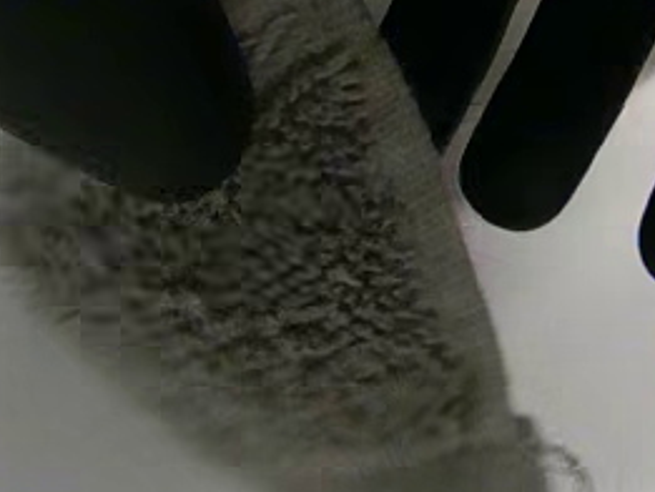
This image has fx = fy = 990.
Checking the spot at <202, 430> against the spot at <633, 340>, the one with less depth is the spot at <202, 430>.
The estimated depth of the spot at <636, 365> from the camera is 25.4 cm.
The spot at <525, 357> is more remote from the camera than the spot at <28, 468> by 5.5 cm.
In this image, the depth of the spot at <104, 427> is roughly 19.0 cm.
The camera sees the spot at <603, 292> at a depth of 25.4 cm.
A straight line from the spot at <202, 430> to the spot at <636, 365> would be 12.1 cm long.
